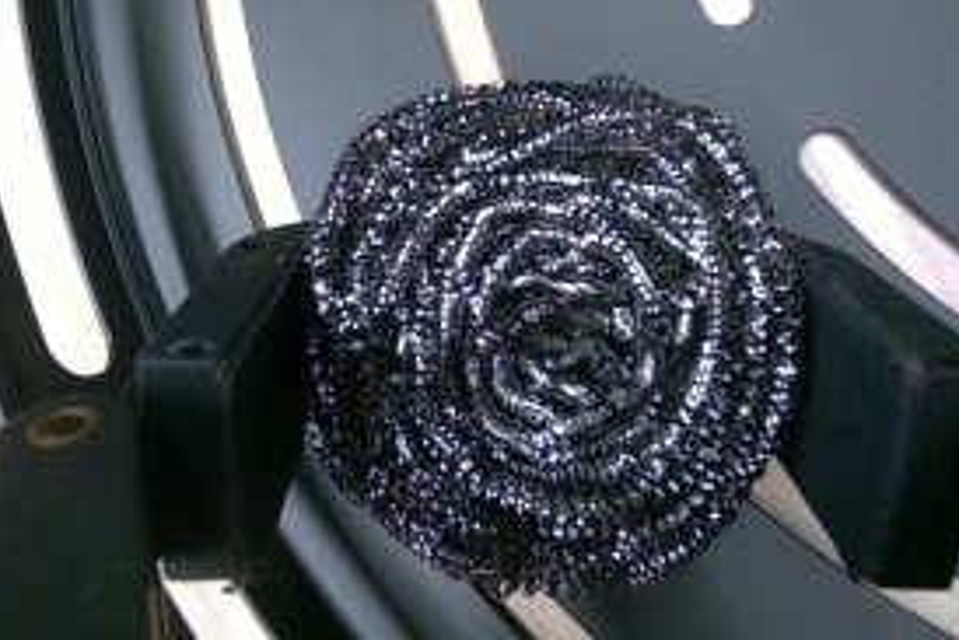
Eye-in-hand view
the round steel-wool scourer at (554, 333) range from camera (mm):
73
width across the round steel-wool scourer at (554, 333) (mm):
49
